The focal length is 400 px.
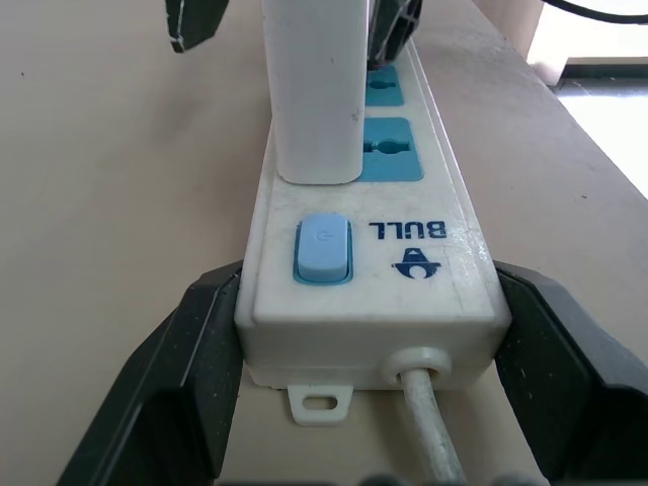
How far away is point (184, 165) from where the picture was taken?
0.533 feet

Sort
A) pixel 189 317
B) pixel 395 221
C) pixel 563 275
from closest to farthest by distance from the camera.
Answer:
pixel 189 317 → pixel 395 221 → pixel 563 275

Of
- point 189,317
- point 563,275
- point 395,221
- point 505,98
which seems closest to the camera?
point 189,317

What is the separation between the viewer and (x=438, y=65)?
230mm

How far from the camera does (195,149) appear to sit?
170 mm

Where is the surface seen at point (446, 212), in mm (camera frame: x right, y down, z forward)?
(30, -8, 101)

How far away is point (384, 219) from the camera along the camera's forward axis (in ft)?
0.32

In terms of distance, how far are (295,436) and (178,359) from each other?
0.146 feet

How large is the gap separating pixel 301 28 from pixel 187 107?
5.00 inches

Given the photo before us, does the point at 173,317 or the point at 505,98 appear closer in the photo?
the point at 173,317

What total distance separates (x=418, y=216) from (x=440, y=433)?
49 millimetres

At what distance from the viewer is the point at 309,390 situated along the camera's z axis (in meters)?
0.10

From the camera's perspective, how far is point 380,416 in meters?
0.10

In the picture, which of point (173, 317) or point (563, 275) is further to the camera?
point (563, 275)

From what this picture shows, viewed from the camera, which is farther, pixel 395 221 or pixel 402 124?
pixel 402 124

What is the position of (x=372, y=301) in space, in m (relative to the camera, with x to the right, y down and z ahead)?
(0.010, 0.012, 0.082)

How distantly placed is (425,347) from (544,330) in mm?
24

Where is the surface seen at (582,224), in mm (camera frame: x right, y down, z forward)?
(95, -7, 146)

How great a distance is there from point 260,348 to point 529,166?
0.14 m

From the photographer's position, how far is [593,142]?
18.1cm

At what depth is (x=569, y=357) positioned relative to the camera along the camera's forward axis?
0.06 meters

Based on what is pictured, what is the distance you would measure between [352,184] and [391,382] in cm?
5.1

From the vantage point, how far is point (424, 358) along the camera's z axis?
84mm
